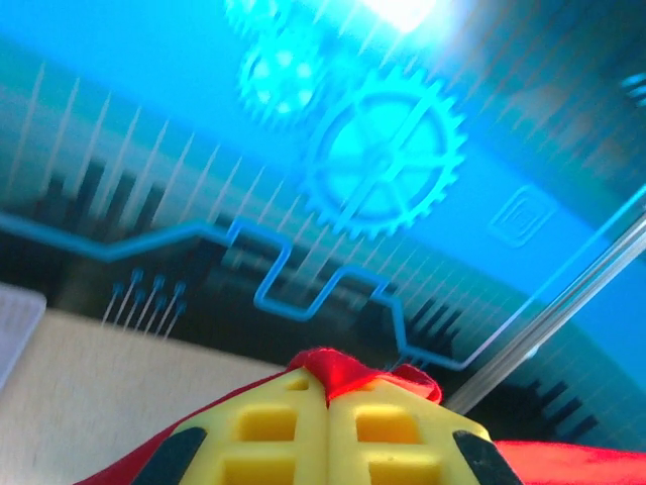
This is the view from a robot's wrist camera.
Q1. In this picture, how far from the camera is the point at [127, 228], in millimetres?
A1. Looks like 610 millimetres.

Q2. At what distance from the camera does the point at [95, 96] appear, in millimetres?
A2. That's 504 millimetres.

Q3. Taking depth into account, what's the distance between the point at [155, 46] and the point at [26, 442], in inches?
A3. approx 20.7 inches

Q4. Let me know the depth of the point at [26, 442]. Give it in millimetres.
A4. Roughly 494 millimetres.

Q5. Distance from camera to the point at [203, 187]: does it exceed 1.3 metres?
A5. Nope.

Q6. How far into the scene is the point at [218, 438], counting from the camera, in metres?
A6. I'd estimate 0.061 metres.

